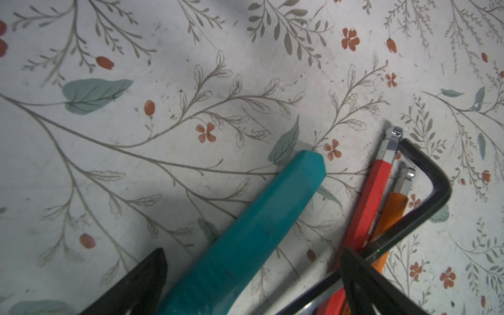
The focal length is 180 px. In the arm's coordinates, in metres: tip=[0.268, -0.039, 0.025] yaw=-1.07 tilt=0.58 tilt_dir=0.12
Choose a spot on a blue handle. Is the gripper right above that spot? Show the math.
Blue handle: at (205, 293)
Spot straight below the gripper: (250, 259)
Error right in the picture: about -0.024 m
Error up in the picture: about -0.012 m
Picture right, in the arm's axes = (cos(yaw), sin(yaw)) = (cos(-1.07), sin(-1.07)) = (0.480, -0.877)
Picture up, in the arm's axes = (-sin(yaw), cos(yaw)) = (0.877, 0.480)
Move = error right * picture right + error up * picture up = -0.024 * (0.480, -0.877) + (-0.012) * (0.877, 0.480) = (-0.022, 0.015) m
Target = tip + move = (0.268, -0.039) + (-0.022, 0.015) = (0.246, -0.024) m
Distance to move = sqrt((-0.022)^2 + 0.015^2) = 0.027 m
Lined up (within 0.02 m)? 0.027 >= 0.02, so no
